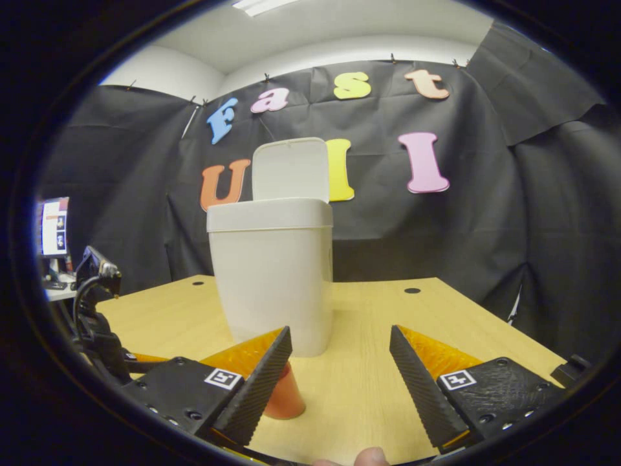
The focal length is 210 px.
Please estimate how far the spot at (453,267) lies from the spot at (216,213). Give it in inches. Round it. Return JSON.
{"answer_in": 31}
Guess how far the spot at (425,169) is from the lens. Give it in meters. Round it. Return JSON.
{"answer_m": 0.66}
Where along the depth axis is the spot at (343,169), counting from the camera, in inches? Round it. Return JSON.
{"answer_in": 31}
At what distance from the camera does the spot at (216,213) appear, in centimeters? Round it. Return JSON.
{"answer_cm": 30}
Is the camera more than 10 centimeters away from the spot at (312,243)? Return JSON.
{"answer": true}
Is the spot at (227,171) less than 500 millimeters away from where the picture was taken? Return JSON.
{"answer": false}
